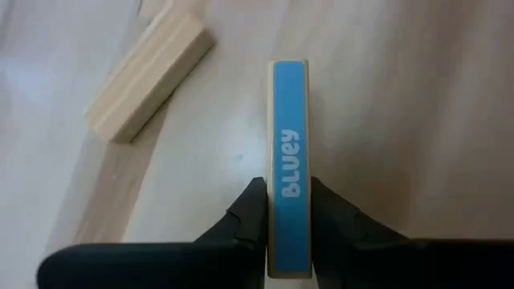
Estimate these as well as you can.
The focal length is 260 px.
1. Teleop here, how wide is the tan wood bar at pixel (x=148, y=73) so I can set the jaws? [mm] Leave out the unit.
28
2. Give me the depth of the tan wood bar at pixel (x=148, y=73). [mm] Leave out the unit.
126
3. What would a ruler say the tan wood bar at pixel (x=148, y=73) is, lengthwise? [mm] Leave out the unit.
75
